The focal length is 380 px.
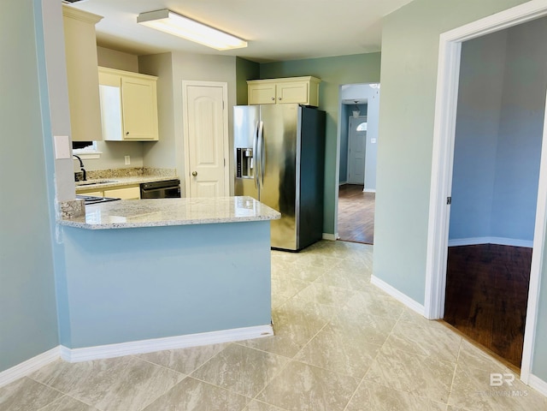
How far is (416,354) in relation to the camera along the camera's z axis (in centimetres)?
242

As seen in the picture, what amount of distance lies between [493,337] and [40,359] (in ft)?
9.61

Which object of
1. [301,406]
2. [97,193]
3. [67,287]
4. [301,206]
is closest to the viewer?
[301,406]

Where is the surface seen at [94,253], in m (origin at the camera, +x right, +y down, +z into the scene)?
(-1.08, 0.29, 2.30)

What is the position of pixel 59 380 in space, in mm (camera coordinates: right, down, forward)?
(-1200, 979, 2146)

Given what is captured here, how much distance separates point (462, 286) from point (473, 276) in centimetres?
39

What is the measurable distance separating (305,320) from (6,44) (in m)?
2.53

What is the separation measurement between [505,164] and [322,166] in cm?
235

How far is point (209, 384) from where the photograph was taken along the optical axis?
2.11 meters

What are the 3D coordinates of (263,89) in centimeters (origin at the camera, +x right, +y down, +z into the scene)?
(-13, -154, 509)

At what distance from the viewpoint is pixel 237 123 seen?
4.74m

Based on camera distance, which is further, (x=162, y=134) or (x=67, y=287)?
(x=162, y=134)

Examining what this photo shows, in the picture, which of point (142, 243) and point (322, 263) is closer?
point (142, 243)

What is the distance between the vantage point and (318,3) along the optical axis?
10.1 ft

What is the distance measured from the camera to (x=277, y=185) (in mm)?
4613

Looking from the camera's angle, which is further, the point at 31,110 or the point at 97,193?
the point at 97,193

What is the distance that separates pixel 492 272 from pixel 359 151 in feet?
27.2

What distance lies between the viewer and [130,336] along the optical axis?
242 centimetres

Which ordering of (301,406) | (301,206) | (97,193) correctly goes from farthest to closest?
(301,206)
(97,193)
(301,406)

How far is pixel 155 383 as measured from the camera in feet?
6.93

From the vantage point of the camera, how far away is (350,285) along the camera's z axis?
362 cm

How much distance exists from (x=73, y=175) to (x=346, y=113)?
1065cm

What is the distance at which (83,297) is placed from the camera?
7.60 ft
